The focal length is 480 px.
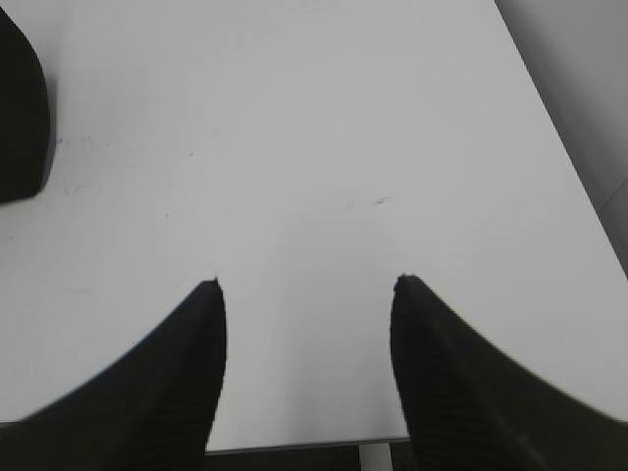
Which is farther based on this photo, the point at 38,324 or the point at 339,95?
the point at 339,95

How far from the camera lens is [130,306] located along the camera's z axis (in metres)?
0.341

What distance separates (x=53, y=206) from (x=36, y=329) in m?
0.100

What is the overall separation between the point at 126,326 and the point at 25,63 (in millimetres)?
221

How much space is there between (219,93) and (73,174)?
0.145 m

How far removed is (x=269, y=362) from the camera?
0.321 m

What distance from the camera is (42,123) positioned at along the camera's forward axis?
39.5 cm

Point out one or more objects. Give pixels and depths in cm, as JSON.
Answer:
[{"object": "bag", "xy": [20, 118], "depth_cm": 37.0}]

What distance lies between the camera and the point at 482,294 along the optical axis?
34.4 centimetres

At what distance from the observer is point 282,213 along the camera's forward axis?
38.3 cm

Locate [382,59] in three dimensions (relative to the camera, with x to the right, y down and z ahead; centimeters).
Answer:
(6.6, -15.8, 48.1)

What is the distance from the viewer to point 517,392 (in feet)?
0.240

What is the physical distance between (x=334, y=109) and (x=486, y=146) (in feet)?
0.454

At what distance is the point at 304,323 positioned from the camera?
334 millimetres

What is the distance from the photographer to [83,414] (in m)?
0.066

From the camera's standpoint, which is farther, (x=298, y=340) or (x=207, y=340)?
(x=298, y=340)

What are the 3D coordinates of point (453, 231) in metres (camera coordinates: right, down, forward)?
(0.107, 0.010, 0.373)

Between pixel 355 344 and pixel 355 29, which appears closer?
pixel 355 344
